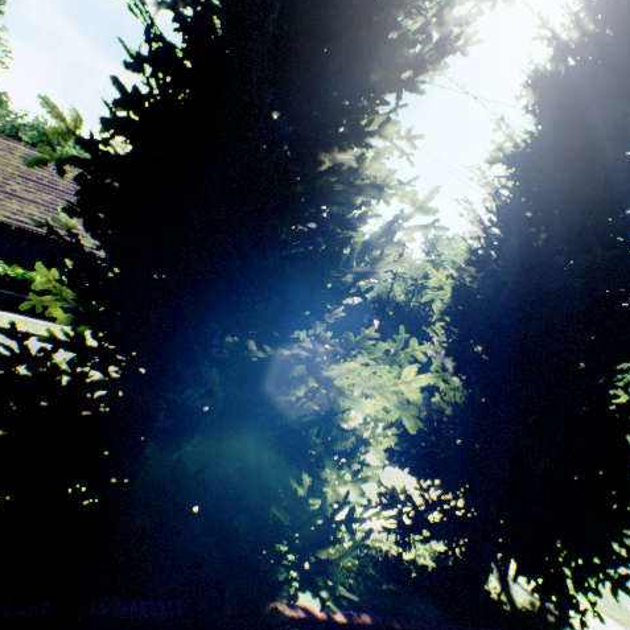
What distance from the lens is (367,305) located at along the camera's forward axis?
67083mm

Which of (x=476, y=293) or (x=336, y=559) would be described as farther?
(x=476, y=293)

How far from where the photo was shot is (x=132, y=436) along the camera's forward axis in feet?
13.5

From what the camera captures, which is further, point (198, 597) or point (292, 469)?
point (198, 597)

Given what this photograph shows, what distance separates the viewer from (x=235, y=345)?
5306 mm

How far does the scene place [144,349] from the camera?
4769 millimetres

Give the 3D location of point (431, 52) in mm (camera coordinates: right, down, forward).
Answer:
(1443, -3254, 4929)

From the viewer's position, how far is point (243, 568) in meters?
3.64

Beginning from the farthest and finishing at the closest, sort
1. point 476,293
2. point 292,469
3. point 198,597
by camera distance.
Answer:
point 476,293 > point 198,597 > point 292,469

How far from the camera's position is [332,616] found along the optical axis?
4.64 m

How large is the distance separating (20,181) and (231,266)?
80.6 feet

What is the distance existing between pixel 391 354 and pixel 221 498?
2424 mm

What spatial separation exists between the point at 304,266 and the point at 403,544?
462 centimetres

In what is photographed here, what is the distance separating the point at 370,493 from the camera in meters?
10.4

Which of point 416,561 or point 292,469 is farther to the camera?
point 416,561

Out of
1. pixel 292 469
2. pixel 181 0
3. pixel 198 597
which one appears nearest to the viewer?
pixel 292 469

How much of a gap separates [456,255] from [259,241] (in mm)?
33607

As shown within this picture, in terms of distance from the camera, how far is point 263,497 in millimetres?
3662

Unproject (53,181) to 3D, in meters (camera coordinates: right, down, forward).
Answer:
(-14.10, -7.32, 23.98)

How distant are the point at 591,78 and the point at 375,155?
599cm

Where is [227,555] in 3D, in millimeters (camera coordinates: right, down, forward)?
(-689, 1947, 3653)

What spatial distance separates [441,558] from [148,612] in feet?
16.2

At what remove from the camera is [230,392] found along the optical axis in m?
3.90
